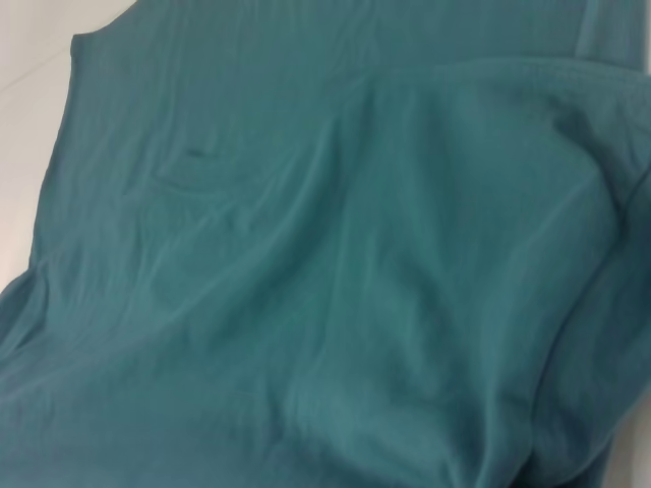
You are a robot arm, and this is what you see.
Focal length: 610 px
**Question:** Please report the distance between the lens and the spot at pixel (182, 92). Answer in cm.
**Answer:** About 46.3 centimeters.

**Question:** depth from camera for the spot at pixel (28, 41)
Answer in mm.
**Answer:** The camera is 745 millimeters from the spot at pixel (28, 41).

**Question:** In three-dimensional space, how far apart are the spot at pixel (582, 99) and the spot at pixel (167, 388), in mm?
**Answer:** I get 267 millimeters.

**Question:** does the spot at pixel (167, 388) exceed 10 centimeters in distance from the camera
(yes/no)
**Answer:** yes

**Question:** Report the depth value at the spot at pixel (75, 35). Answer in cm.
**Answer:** About 64.5 centimeters from the camera.

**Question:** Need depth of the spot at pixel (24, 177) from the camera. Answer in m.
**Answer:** The depth is 0.619 meters.

